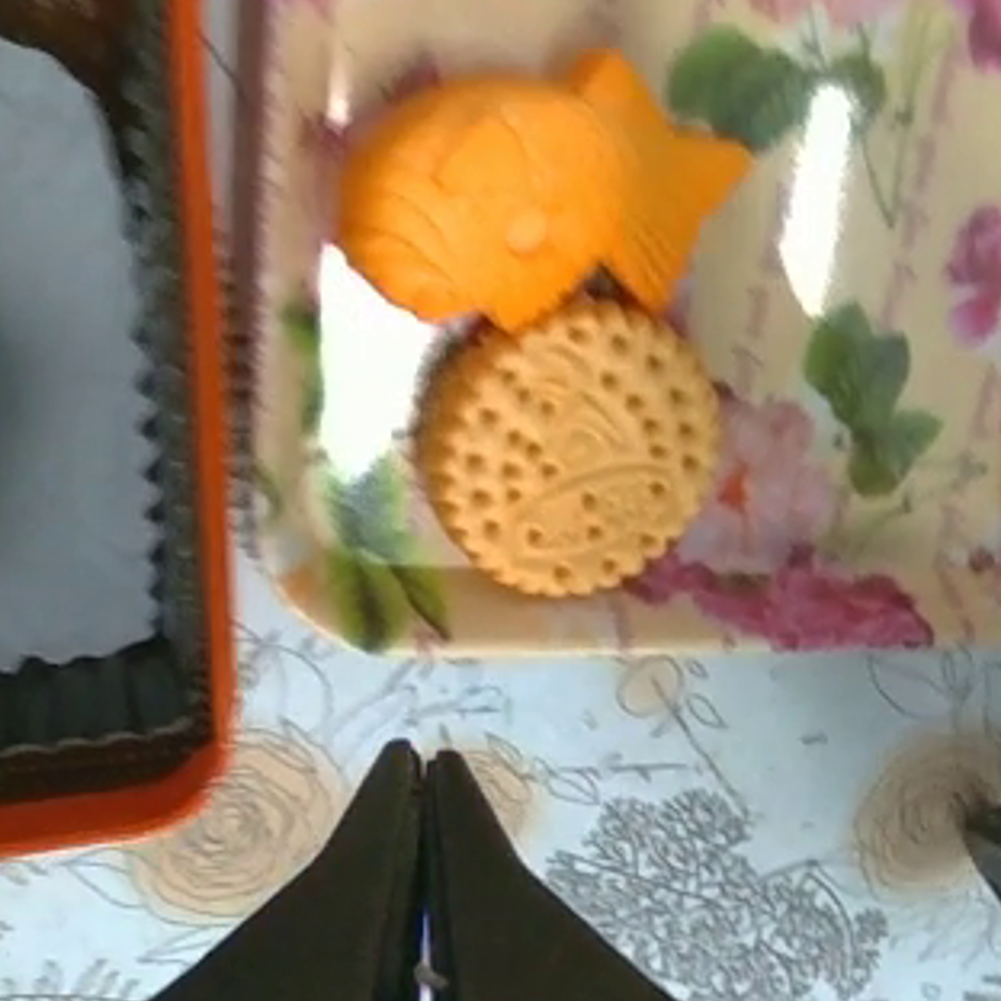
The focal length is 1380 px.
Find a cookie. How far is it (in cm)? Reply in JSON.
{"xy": [569, 409], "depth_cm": 21.4}
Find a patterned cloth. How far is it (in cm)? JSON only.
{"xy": [729, 794], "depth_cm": 27.0}
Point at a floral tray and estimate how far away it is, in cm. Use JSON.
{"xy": [948, 1], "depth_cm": 21.5}
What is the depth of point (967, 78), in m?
0.22
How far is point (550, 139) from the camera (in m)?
0.19
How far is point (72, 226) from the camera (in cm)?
19.1
